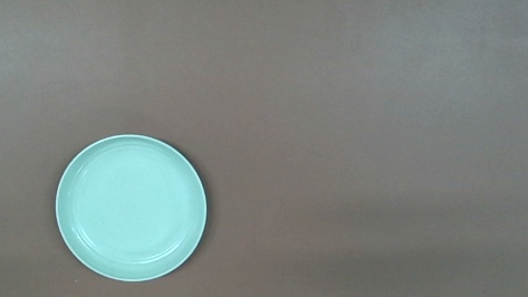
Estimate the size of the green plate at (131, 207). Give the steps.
Physical size: about 20.1 cm
Edges: (55, 208), (207, 208)
Size in pixels = 207 - 55 = 152 px
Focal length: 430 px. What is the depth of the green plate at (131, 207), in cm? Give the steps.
Depth = focal length * physical size / size in pixels = 430 * 20.1 / 152 = 56.9 cm
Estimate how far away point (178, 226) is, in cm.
59.1
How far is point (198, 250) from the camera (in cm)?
60.6
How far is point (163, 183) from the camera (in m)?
0.584
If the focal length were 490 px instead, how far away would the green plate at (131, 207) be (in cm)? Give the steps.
Depth = focal length * physical size / size in pixels = 490 * 20.1 / 152 = 64.8 cm
